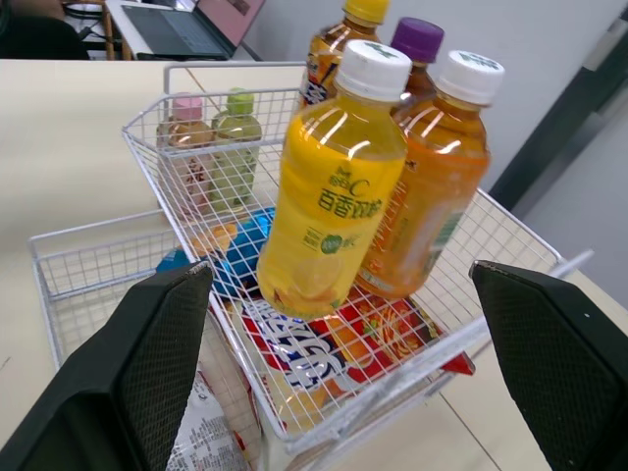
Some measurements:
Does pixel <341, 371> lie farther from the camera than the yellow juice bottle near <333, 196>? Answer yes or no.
Yes
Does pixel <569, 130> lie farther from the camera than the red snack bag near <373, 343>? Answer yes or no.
Yes
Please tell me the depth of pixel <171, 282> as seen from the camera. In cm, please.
Approx. 7.8 cm
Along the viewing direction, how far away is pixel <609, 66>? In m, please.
Approx. 0.665 m
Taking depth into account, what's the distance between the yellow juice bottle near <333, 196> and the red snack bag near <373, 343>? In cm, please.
Approx. 20.3 cm
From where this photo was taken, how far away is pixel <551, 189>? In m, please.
Approx. 0.788 m
